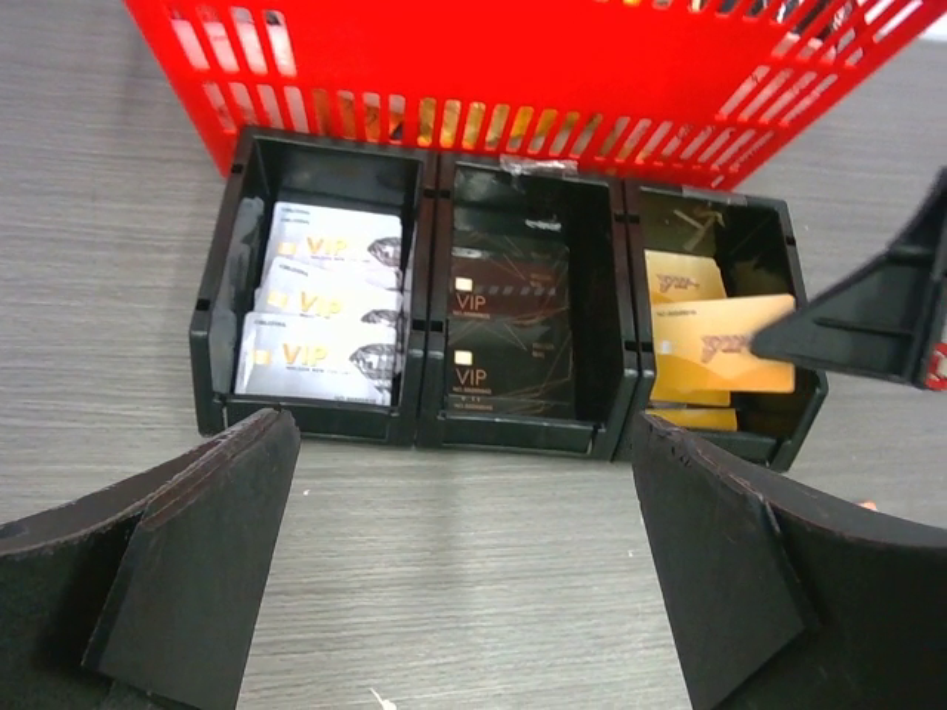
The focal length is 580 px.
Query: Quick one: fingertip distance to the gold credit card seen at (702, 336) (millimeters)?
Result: 249 millimetres
